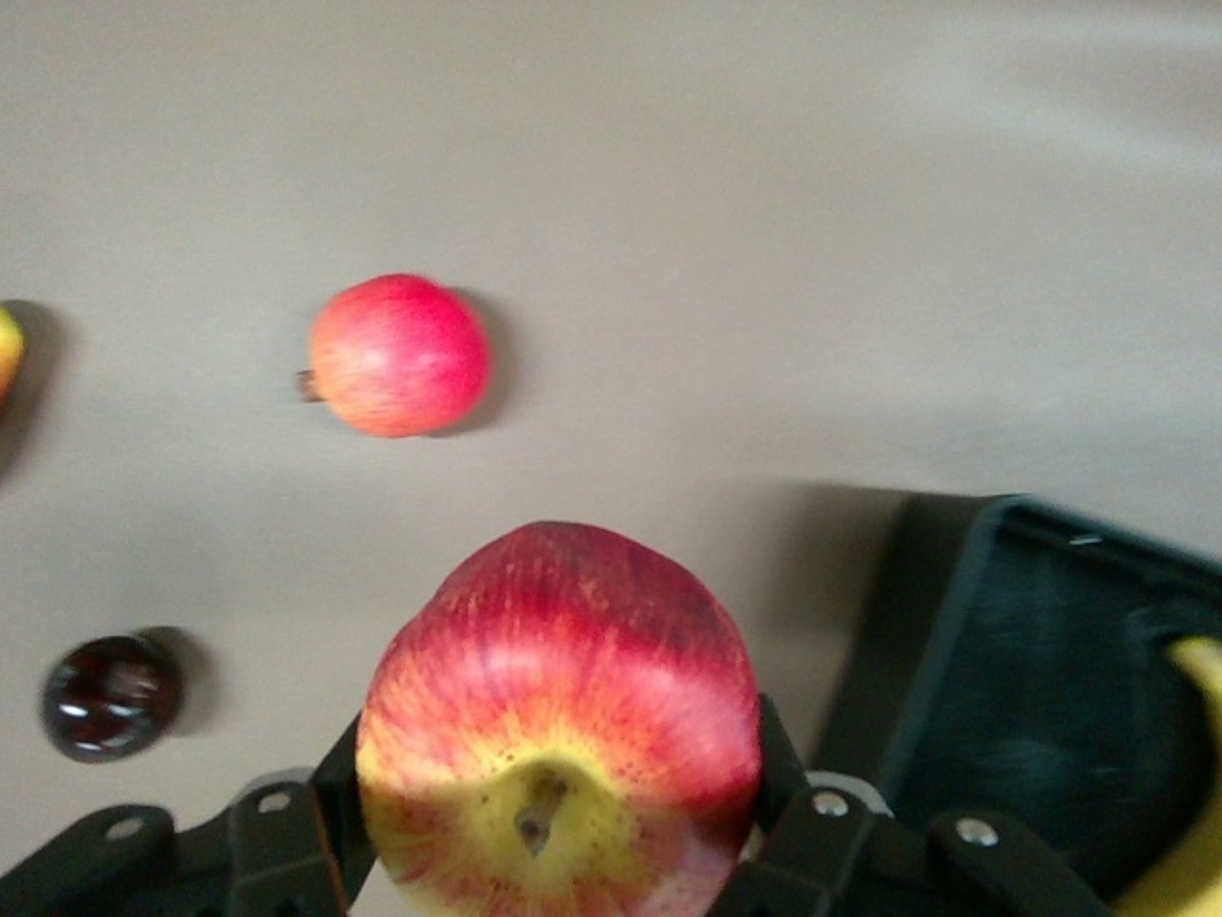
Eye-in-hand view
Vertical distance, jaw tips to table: 22.2 cm
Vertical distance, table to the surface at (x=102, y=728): 4.8 cm
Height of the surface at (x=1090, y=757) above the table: 0.0 cm
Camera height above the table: 38.1 cm
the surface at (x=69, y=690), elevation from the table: 4.8 cm
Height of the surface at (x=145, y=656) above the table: 3.1 cm
